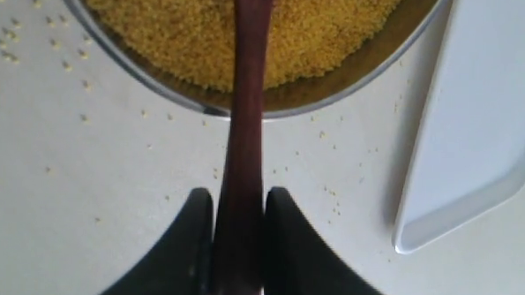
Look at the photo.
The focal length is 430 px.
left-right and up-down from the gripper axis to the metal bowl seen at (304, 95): Right by 2.1 cm, up by 2.6 cm.
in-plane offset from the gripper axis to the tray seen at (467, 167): Right by 19.0 cm, down by 10.3 cm.
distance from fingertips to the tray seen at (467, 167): 30.6 cm.
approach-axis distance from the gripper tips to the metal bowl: 3.0 cm.
